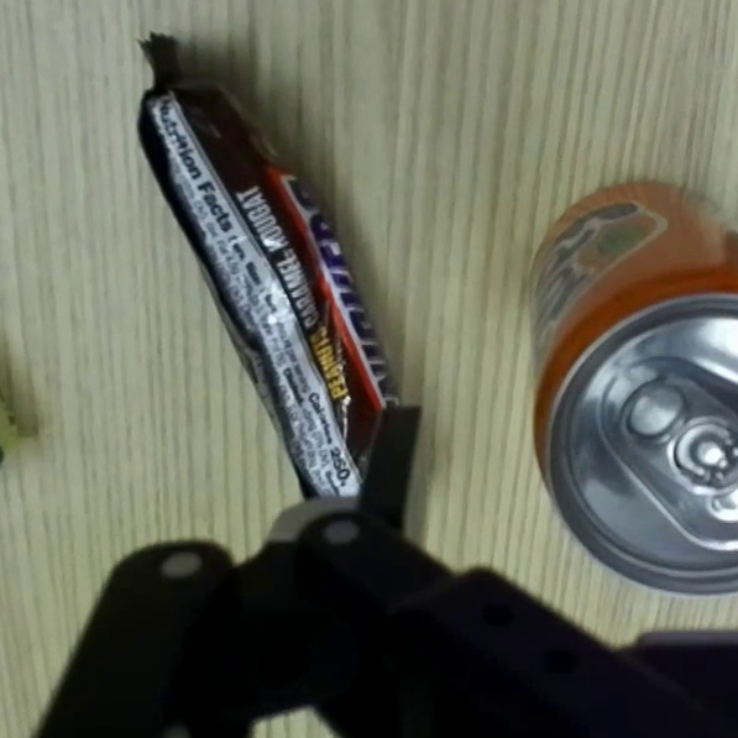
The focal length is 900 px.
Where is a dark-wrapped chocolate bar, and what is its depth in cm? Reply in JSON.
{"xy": [261, 239], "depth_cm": 21.8}
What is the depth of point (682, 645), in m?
0.094
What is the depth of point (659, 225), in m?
0.179
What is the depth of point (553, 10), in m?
0.222
